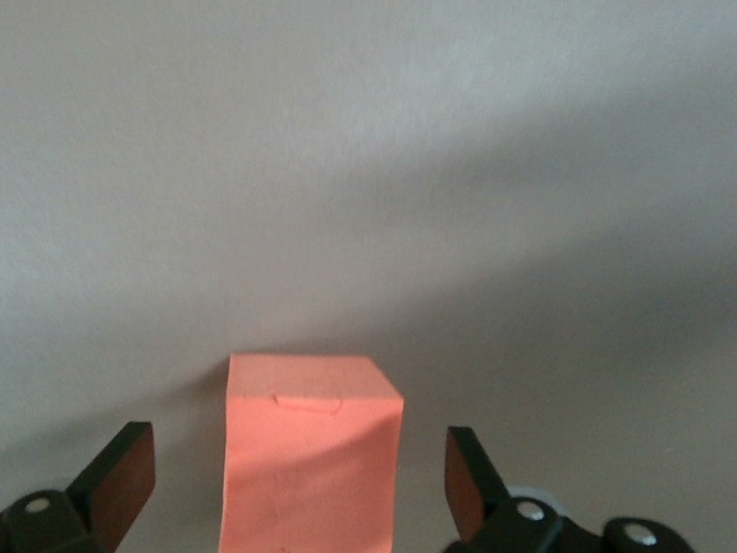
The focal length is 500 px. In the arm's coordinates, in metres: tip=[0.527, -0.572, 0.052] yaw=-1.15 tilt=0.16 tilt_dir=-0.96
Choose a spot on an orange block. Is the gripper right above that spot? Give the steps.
Orange block: pixel (311, 460)
Where the gripper would land: (300, 454)
Gap right in the image ≈ 0.004 m
Gap up in the image ≈ -0.002 m
Image right, in the arm's axes = (cos(yaw), sin(yaw)) = (cos(-1.15), sin(-1.15)) = (0.408, -0.913)
Image up, in the arm's axes = (-sin(yaw), cos(yaw)) = (0.913, 0.408)
Move = gap right · image right + gap up · image up = 0.004 · (0.408, -0.913) + (-0.002) · (0.913, 0.408) = (0.000, -0.004) m
New position = tip + move = (0.527, -0.572) + (0.000, -0.004) = (0.527, -0.576) m
Distance to move = √(0.000² + (-0.004)²) = 0.004 m
Lined up (within 0.02 m)? 0.004 < 0.02, so yes
